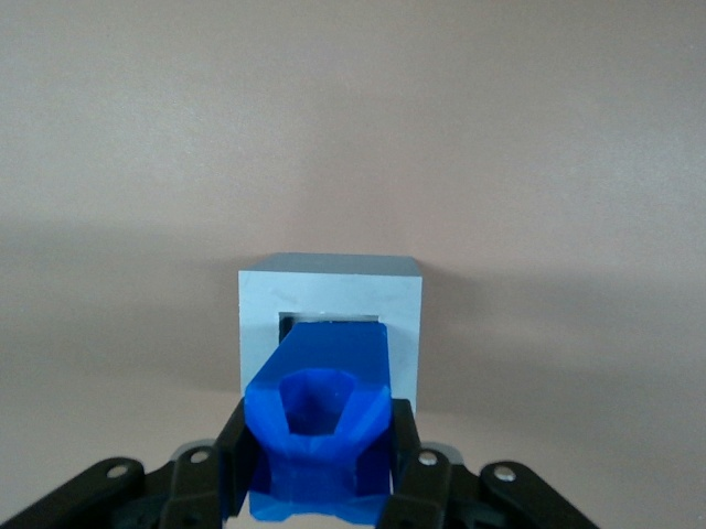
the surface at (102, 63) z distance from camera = 276 millimeters
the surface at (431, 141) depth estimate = 272 millimeters
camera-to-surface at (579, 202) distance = 272 millimeters
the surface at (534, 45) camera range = 260 millimeters
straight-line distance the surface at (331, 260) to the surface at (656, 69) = 232 millimeters
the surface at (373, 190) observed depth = 278 millimeters
